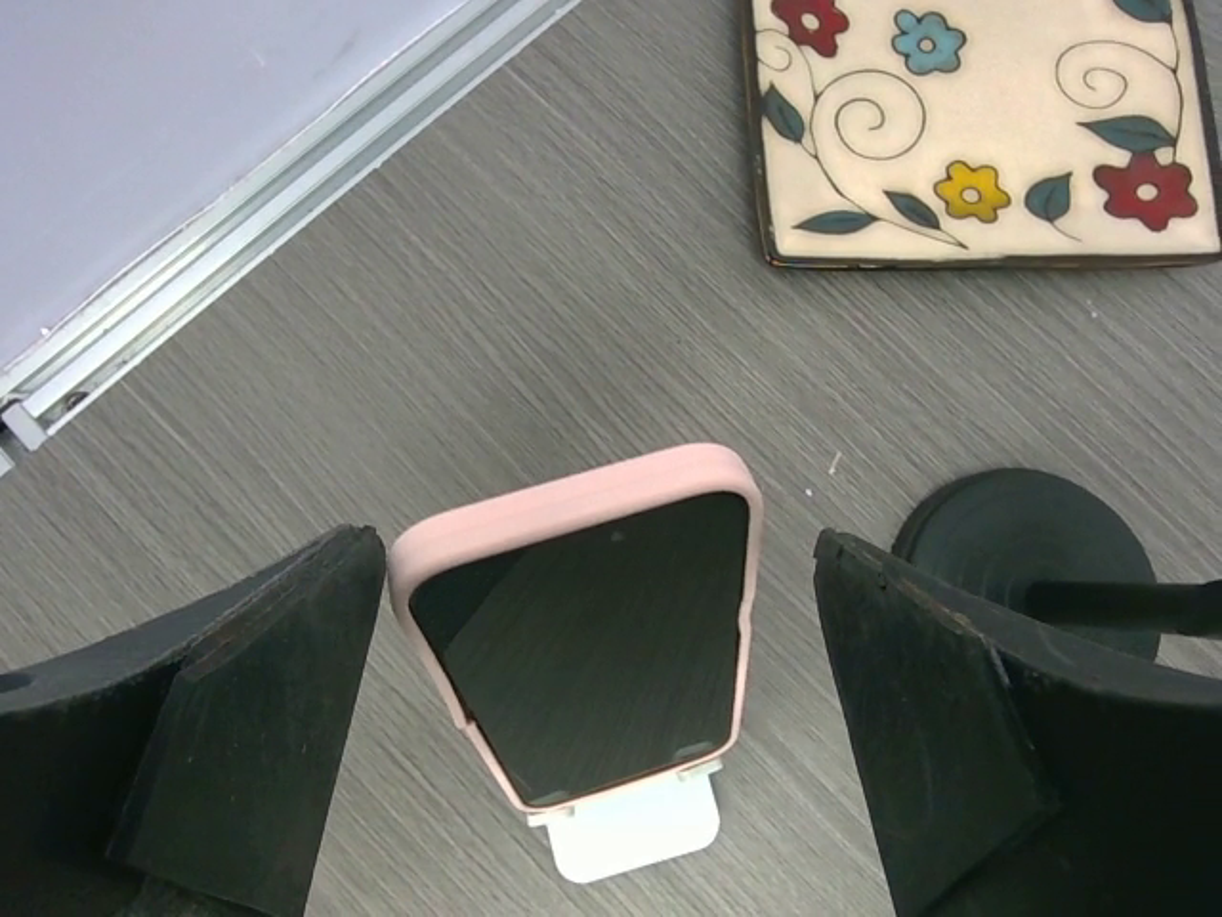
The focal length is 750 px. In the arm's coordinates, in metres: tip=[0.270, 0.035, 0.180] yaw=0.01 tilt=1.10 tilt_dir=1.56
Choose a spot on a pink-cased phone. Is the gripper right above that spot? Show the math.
Pink-cased phone: at (482, 530)
Where the gripper would land: (595, 554)
Gap right in the image ≈ -0.021 m
Gap up in the image ≈ 0.002 m
Image right, in the arm's axes = (cos(yaw), sin(yaw)) = (cos(0.01), sin(0.01)) = (1.000, 0.010)
Image up, in the arm's axes = (-sin(yaw), cos(yaw)) = (-0.010, 1.000)
Move = gap right × image right + gap up × image up = -0.021 × (1.000, 0.010) + 0.002 × (-0.010, 1.000) = (-0.021, 0.002) m
Target = tip + move = (0.270, 0.035) + (-0.021, 0.002) = (0.249, 0.037) m
Length of the move = √((-0.021)² + 0.002²) = 0.021 m
Lined up (within 0.02 m)? 0.021 ≥ 0.02, so no
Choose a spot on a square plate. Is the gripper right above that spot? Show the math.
Square plate: at (944, 132)
Where the gripper would land: (595, 554)
Gap right in the image ≈ 0.166 m
Gap up in the image ≈ 0.210 m
Image right, in the arm's axes = (cos(yaw), sin(yaw)) = (cos(0.01), sin(0.01)) = (1.000, 0.010)
Image up, in the arm's axes = (-sin(yaw), cos(yaw)) = (-0.010, 1.000)
Move = gap right × image right + gap up × image up = 0.166 × (1.000, 0.010) + 0.210 × (-0.010, 1.000) = (0.164, 0.212) m
Target = tip + move = (0.270, 0.035) + (0.164, 0.212) = (0.434, 0.247) m
Length of the move = √(0.164² + 0.212²) = 0.268 m
Lined up (within 0.02 m)? 0.268 ≥ 0.02, so no
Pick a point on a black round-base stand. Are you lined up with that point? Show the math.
Black round-base stand: at (999, 533)
Where the gripper would land: (595, 554)
Gap right in the image ≈ 0.171 m
Gap up in the image ≈ 0.024 m
Image right, in the arm's axes = (cos(yaw), sin(yaw)) = (cos(0.01), sin(0.01)) = (1.000, 0.010)
Image up, in the arm's axes = (-sin(yaw), cos(yaw)) = (-0.010, 1.000)
Move = gap right × image right + gap up × image up = 0.171 × (1.000, 0.010) + 0.024 × (-0.010, 1.000) = (0.171, 0.026) m
Target = tip + move = (0.270, 0.035) + (0.171, 0.026) = (0.441, 0.061) m
Length of the move = √(0.171² + 0.026²) = 0.173 m
Lined up (within 0.02 m)? 0.173 ≥ 0.02, so no
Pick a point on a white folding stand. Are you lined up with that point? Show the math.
White folding stand: at (659, 820)
Where the gripper would land: (595, 554)
Gap right in the image ≈ 0.032 m
Gap up in the image ≈ -0.085 m
Image right, in the arm's axes = (cos(yaw), sin(yaw)) = (cos(0.01), sin(0.01)) = (1.000, 0.010)
Image up, in the arm's axes = (-sin(yaw), cos(yaw)) = (-0.010, 1.000)
Move = gap right × image right + gap up × image up = 0.032 × (1.000, 0.010) + (-0.085) × (-0.010, 1.000) = (0.033, -0.085) m
Target = tip + move = (0.270, 0.035) + (0.033, -0.085) = (0.303, -0.050) m
Length of the move = √(0.033² + (-0.085)²) = 0.091 m
Lined up (within 0.02 m)? 0.091 ≥ 0.02, so no
